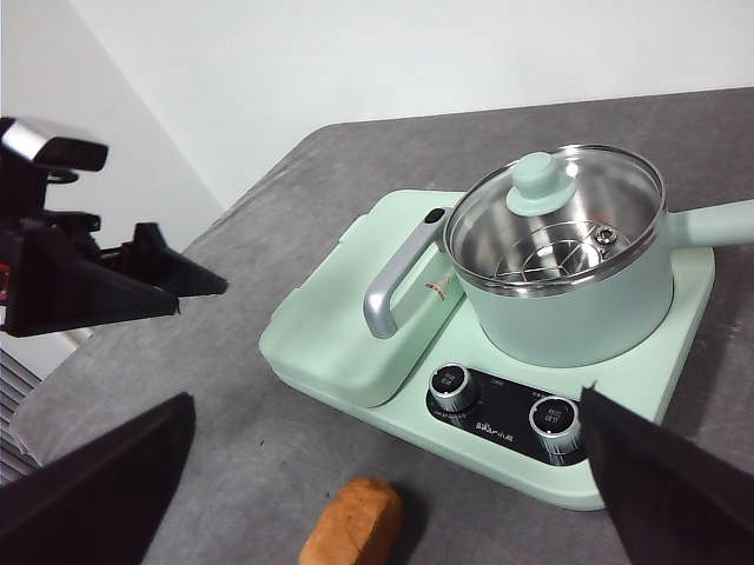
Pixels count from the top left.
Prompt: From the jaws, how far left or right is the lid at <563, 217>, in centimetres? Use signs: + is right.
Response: +12.6

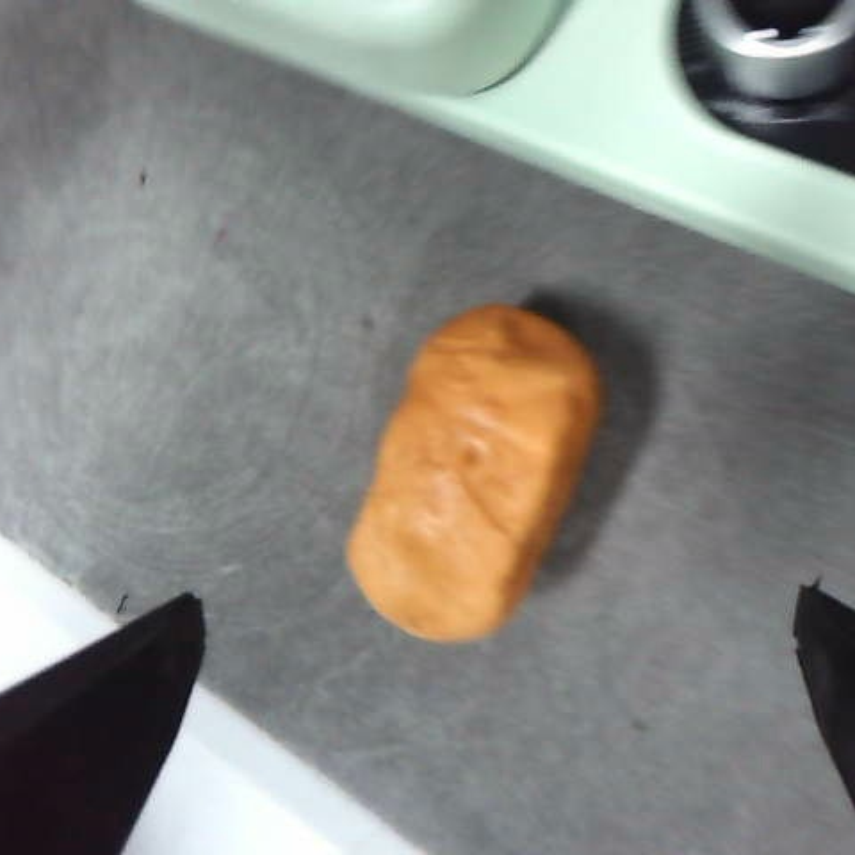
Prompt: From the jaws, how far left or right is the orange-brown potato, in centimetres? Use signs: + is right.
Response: -0.4

